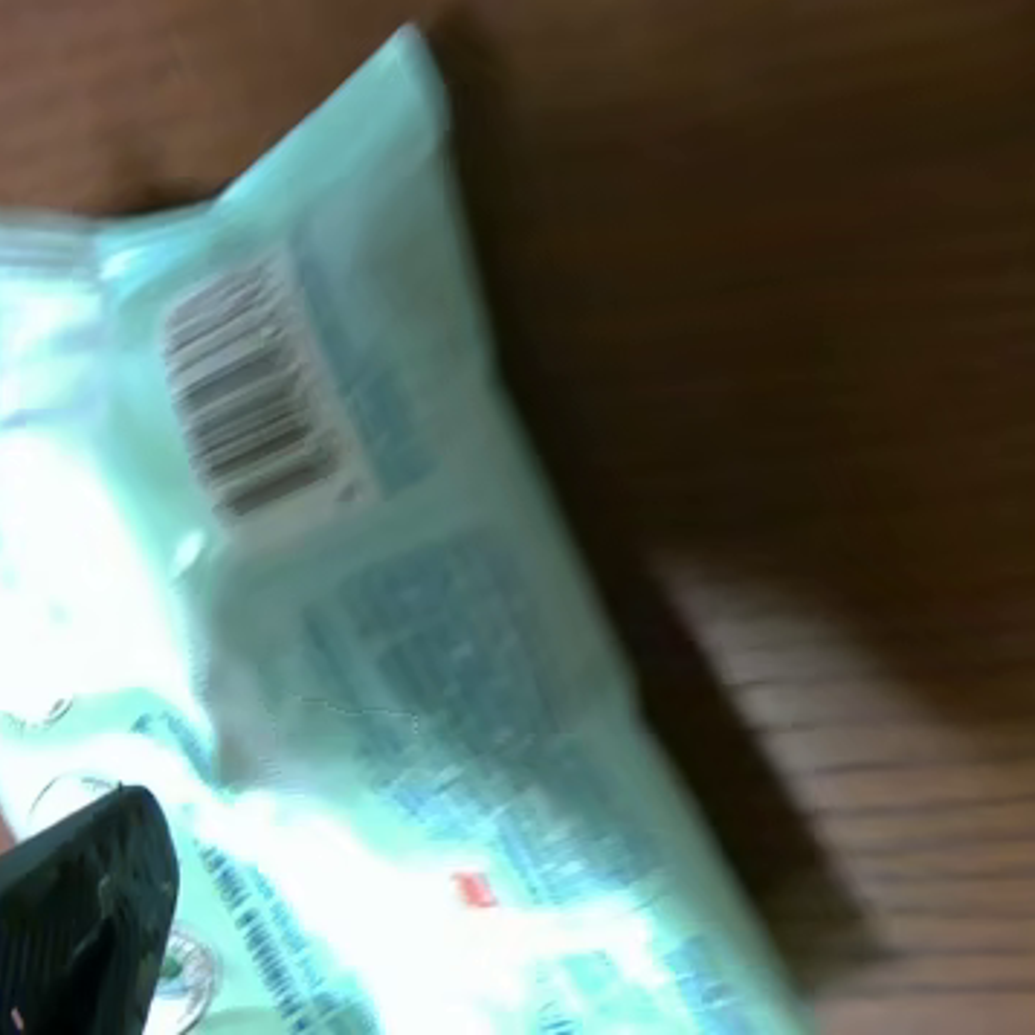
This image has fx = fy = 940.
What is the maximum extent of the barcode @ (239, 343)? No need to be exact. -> 1 inch.
